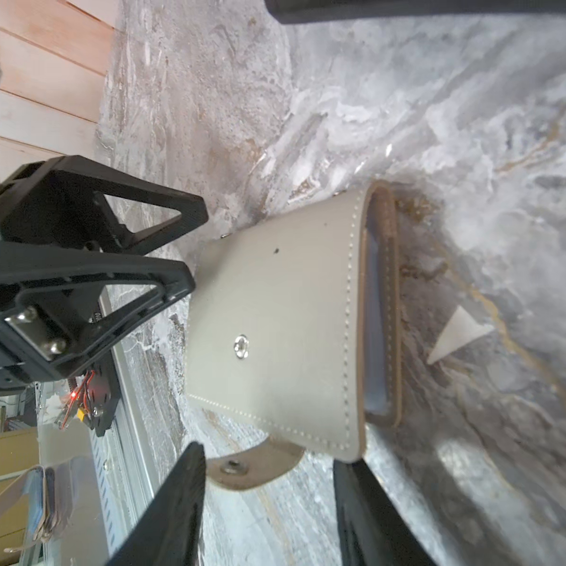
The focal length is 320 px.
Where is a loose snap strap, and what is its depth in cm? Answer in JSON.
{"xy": [251, 466], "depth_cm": 11.4}
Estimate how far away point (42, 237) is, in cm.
15.4
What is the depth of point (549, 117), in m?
0.078
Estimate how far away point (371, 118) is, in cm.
11.7
